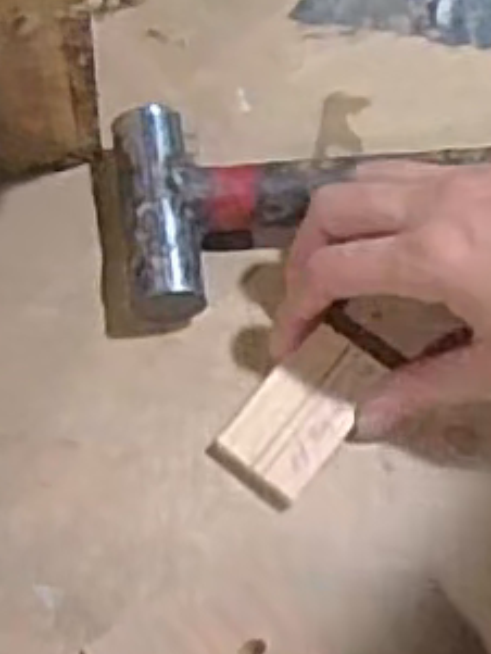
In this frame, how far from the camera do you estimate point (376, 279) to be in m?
0.443

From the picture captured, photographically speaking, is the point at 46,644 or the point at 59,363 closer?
the point at 46,644

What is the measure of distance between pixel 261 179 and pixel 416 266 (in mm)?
92

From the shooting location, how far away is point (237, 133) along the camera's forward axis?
0.536m

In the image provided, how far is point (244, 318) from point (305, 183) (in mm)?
59

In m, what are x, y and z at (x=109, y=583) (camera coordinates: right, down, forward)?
(-0.049, 0.091, 0.456)

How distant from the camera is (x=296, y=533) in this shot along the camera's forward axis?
472 millimetres

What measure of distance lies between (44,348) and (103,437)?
4.5 cm

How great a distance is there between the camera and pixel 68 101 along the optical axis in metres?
0.475

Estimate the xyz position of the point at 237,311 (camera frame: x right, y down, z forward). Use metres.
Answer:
(-0.003, -0.006, 0.503)

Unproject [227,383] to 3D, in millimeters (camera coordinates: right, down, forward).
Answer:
(-7, 21, 489)

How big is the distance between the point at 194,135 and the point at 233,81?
0.103 feet

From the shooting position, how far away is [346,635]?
0.461 metres

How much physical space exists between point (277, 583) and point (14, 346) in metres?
0.134

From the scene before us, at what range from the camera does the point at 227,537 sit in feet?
1.540

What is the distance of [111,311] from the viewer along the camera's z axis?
1.620 ft

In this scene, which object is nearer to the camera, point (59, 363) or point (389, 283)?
point (389, 283)

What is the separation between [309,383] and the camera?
18.95 inches

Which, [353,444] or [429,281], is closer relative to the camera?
[429,281]

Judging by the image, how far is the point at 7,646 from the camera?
0.446 m

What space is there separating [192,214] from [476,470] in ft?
0.470
